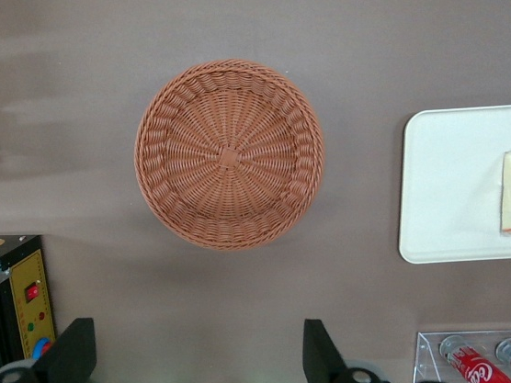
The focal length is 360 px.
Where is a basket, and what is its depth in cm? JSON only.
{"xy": [229, 152], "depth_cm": 58.9}
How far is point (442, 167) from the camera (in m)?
0.603
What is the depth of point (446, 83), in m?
0.573
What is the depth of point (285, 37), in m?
0.561
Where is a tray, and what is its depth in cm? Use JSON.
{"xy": [456, 148], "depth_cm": 59.5}
